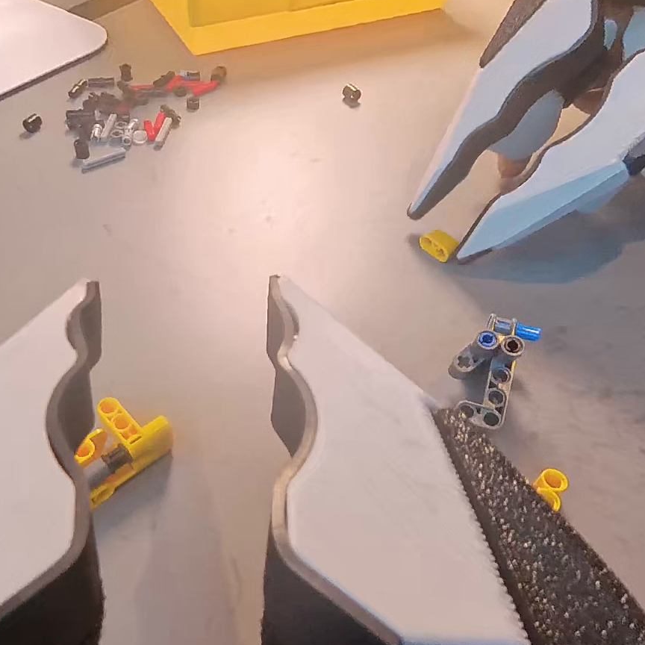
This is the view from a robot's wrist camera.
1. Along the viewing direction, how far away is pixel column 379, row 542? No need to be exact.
8 centimetres from the camera.
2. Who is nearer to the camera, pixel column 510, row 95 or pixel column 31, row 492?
Pixel column 31, row 492 sits closer.
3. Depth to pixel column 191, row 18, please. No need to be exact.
About 35 centimetres.
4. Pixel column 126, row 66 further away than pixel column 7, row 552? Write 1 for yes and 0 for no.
1
